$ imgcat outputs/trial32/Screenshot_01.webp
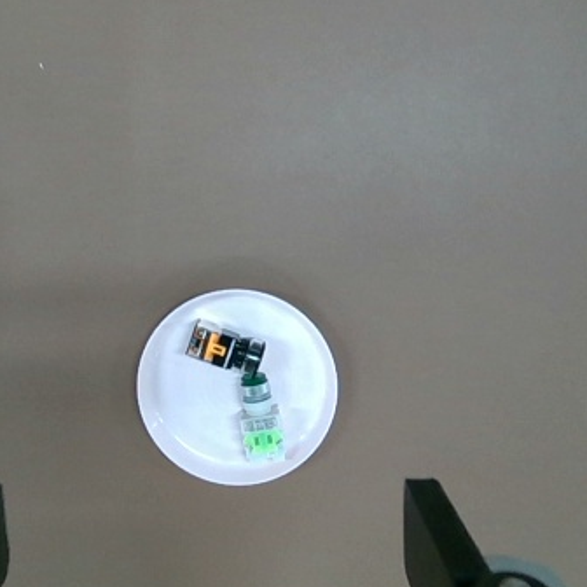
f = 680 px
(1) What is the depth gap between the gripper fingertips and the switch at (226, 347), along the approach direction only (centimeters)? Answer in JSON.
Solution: {"answer_cm": 43.6}
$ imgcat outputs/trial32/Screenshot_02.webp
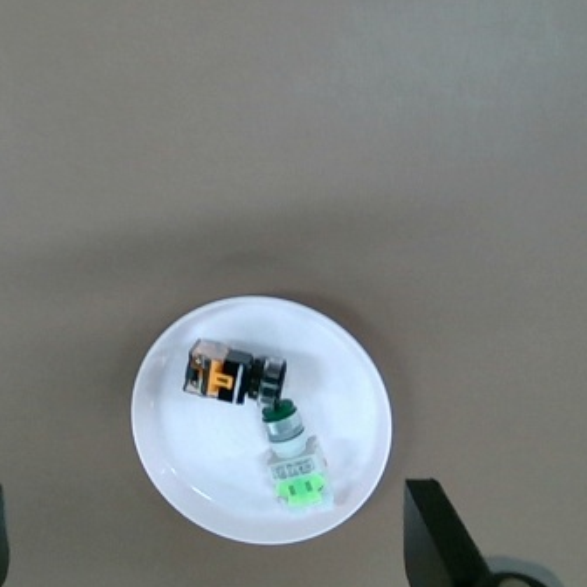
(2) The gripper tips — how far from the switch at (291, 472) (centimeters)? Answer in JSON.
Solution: {"answer_cm": 31.8}
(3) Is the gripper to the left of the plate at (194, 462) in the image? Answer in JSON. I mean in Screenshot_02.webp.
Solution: {"answer": false}
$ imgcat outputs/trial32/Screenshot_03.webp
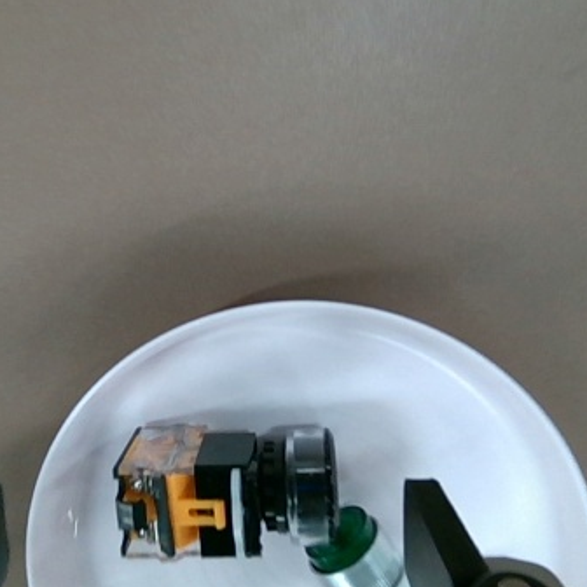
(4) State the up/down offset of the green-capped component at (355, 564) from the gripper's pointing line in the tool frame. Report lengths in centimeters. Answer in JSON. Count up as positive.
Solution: {"up_cm": -4.5}
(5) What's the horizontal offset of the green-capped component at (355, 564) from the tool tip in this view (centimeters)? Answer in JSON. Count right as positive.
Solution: {"right_cm": 4.5}
